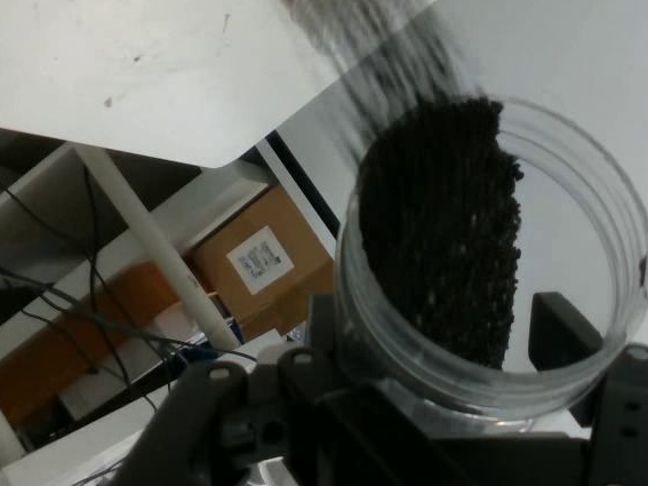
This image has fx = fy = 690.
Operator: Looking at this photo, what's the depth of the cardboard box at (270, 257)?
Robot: approximately 1.280 m
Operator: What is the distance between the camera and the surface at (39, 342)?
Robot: approximately 1.218 m
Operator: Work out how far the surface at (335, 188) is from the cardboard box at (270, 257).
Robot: approximately 0.407 m
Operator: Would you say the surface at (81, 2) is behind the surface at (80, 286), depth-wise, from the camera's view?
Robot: no
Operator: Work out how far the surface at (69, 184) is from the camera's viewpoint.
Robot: approximately 1.286 m
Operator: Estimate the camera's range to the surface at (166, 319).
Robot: approximately 1.175 m
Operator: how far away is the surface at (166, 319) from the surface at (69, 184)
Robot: approximately 0.330 m
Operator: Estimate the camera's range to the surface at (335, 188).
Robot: approximately 0.903 m
